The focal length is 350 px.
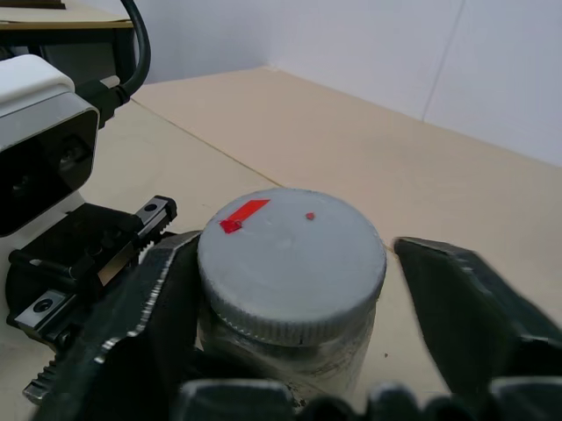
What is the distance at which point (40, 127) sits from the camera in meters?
0.10

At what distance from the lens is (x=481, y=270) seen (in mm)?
70

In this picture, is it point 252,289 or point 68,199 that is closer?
point 252,289

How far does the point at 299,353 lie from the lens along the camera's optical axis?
78 mm

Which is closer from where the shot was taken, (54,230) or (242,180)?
(54,230)

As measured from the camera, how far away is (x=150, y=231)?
16.2cm

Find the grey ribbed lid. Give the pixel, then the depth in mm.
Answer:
[292, 263], 80 mm

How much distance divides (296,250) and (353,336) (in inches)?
1.02

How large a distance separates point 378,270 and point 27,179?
0.11 meters

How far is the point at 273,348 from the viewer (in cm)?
7.8

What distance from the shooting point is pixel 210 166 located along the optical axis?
1.412ft

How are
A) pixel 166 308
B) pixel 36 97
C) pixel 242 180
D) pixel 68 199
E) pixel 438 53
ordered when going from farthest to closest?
pixel 438 53, pixel 242 180, pixel 68 199, pixel 36 97, pixel 166 308

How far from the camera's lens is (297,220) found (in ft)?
0.30

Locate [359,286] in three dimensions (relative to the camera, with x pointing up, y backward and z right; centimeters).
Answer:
(-1.8, -7.9, 1.9)

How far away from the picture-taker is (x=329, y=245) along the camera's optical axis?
0.281 ft

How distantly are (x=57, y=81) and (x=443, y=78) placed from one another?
63.9 centimetres

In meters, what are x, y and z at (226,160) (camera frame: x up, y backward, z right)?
(0.061, -0.444, -0.064)

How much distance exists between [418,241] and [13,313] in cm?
13.1
